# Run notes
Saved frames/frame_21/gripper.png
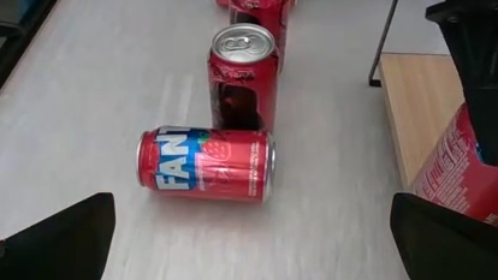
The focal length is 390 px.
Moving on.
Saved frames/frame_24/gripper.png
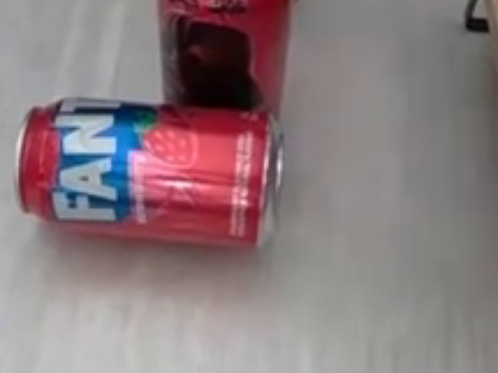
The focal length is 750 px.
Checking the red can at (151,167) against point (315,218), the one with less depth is the red can at (151,167).
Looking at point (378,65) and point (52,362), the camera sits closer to point (52,362).
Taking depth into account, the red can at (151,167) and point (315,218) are ten centimetres apart.
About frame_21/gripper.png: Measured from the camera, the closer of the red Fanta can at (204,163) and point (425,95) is the red Fanta can at (204,163).
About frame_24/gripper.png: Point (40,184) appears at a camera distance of thirty-four centimetres.
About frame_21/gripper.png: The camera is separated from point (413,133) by thirty-eight centimetres.
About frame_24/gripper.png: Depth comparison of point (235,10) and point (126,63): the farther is point (126,63).
